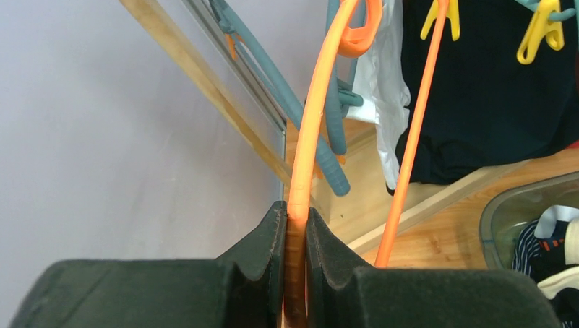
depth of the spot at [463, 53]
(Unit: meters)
Approx. 0.516m.
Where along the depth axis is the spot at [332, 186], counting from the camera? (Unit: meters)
Approx. 0.258m.
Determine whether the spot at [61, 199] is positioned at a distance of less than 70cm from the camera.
Yes.
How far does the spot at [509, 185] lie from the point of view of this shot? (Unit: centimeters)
Approx. 57.4cm.
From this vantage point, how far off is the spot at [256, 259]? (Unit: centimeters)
Approx. 8.1cm.
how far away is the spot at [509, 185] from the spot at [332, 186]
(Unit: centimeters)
Approx. 49.6cm.
